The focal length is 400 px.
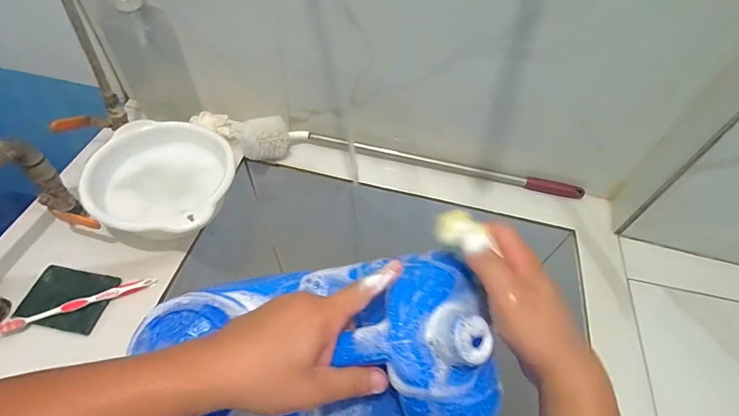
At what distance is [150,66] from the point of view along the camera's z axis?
2.194ft

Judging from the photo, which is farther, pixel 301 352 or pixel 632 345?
pixel 632 345

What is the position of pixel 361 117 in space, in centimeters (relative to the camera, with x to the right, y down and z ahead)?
(-1.4, -15.6, 68.9)

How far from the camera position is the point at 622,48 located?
22.79 inches

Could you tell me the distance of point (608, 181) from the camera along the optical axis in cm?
69.6

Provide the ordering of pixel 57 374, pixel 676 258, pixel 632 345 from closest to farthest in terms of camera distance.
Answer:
pixel 57 374 → pixel 632 345 → pixel 676 258

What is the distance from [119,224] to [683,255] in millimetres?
872

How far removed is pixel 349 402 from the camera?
0.363 meters

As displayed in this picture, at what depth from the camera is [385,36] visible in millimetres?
580

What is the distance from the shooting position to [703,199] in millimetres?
592

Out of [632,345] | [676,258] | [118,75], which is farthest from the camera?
[118,75]

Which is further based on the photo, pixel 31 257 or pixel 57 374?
pixel 31 257

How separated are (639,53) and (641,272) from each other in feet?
1.089

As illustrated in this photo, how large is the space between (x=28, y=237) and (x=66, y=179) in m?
0.108

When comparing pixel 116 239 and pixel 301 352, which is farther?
pixel 116 239

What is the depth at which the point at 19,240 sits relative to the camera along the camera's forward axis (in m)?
0.586

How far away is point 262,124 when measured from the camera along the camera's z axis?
0.664 metres

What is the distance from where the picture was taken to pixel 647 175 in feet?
2.170

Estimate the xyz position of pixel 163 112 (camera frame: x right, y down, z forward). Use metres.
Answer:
(-0.377, -0.175, 0.734)

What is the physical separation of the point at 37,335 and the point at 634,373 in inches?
30.43

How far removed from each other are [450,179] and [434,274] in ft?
1.321

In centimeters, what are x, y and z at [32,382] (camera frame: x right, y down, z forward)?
(-21.6, 11.2, 25.7)

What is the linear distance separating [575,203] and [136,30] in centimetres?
78.0
